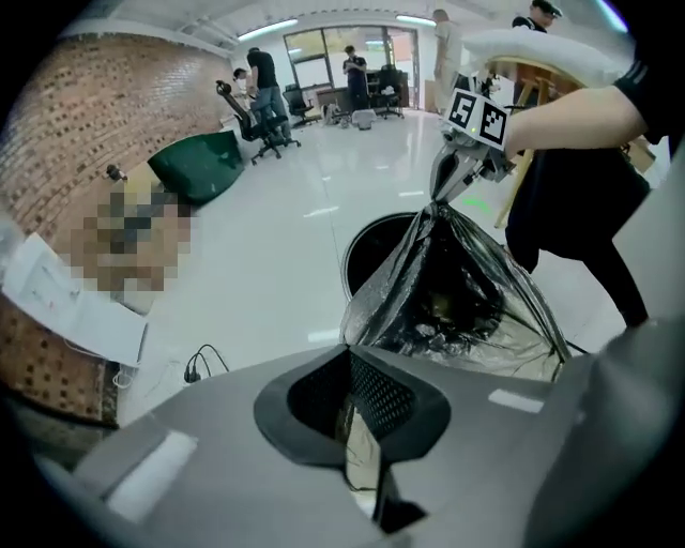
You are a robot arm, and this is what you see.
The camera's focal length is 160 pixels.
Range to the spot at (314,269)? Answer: 0.632 meters
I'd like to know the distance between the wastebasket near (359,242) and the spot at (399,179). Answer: 0.942 meters
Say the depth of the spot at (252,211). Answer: 1.013 meters
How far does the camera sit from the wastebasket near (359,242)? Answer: 0.281 meters
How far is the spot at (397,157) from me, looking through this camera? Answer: 1.208 meters
